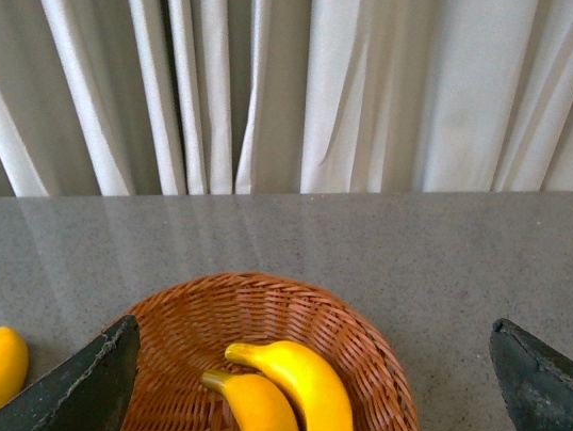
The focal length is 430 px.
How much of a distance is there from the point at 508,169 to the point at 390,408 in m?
0.474

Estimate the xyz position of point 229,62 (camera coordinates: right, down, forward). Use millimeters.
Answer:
(-73, -195, 549)

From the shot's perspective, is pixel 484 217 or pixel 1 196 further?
pixel 1 196

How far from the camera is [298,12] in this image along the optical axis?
1.725 ft

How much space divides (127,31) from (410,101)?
38.3cm

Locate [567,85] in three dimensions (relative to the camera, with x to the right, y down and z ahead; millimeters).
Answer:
(353, -163, 541)

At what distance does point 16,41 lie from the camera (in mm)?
557

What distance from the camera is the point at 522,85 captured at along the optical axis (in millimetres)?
552

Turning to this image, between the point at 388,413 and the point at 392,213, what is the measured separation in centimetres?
36.8

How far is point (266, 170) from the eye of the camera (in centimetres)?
64.2

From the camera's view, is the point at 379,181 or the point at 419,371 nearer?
the point at 419,371

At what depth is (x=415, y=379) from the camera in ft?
1.182

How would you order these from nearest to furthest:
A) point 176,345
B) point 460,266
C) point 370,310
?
1. point 176,345
2. point 370,310
3. point 460,266

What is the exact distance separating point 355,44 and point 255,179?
0.238m

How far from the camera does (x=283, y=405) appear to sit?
28.5 cm

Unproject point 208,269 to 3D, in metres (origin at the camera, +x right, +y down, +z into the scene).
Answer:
(-0.092, 0.064, 0.497)

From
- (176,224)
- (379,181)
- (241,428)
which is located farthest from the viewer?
(379,181)

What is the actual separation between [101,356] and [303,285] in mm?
294

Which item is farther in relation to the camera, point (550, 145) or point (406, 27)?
point (550, 145)

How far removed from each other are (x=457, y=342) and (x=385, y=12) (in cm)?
37.8

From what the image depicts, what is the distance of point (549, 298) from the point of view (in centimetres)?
44.7

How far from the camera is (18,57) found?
1.854 ft

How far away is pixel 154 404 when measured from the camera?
1.061 feet
